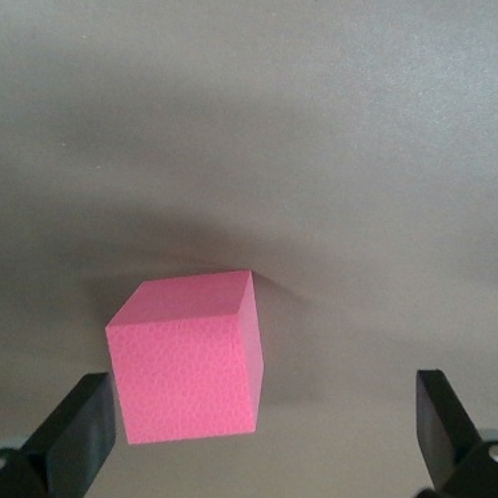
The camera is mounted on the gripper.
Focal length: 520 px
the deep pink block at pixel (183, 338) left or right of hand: Left
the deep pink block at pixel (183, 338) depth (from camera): 0.23 metres
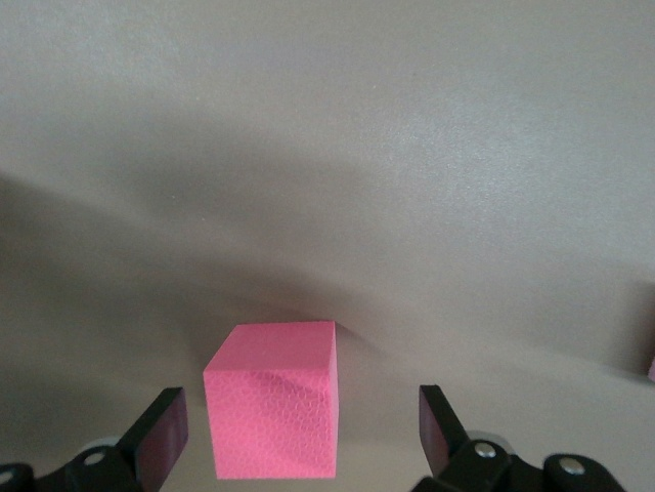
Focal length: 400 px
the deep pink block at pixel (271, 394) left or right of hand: Left
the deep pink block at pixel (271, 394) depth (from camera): 0.18 metres
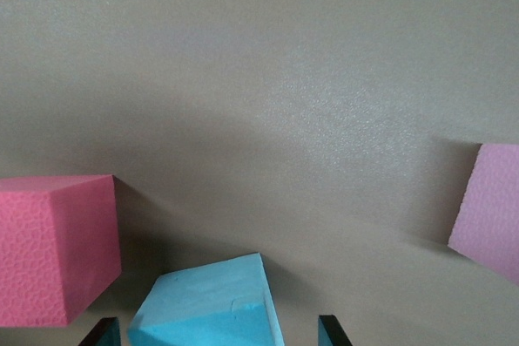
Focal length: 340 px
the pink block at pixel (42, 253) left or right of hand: Left
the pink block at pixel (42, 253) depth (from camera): 0.13 metres
